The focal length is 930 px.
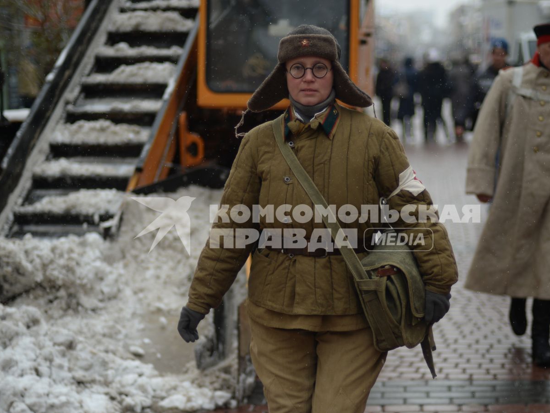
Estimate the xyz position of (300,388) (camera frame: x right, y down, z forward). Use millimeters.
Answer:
(91, 644, 3268)

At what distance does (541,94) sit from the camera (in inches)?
221

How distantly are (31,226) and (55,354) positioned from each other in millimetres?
2209

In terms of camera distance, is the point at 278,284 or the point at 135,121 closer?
the point at 278,284

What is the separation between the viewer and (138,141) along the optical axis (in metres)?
7.84

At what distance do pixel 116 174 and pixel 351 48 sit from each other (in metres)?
2.18

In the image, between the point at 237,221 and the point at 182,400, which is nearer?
the point at 237,221

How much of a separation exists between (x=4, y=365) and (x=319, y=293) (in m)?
2.32

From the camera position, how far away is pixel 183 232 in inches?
266

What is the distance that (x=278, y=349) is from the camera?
10.8ft

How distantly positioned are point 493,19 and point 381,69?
11.8ft

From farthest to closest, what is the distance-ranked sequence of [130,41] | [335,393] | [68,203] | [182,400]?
1. [130,41]
2. [68,203]
3. [182,400]
4. [335,393]

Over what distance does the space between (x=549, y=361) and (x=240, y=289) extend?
1.95 metres

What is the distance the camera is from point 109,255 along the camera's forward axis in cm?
640

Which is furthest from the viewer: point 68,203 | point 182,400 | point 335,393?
point 68,203

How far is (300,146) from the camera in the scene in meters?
3.27

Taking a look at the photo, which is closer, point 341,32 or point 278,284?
point 278,284

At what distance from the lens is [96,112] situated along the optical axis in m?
8.21

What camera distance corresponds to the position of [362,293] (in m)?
3.16

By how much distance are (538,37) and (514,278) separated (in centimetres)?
149

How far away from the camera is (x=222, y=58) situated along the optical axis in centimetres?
807

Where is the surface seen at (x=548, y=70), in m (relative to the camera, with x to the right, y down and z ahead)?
(1.66, -0.83, 5.63)

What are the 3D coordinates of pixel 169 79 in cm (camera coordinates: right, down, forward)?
(-96, -115, 850)
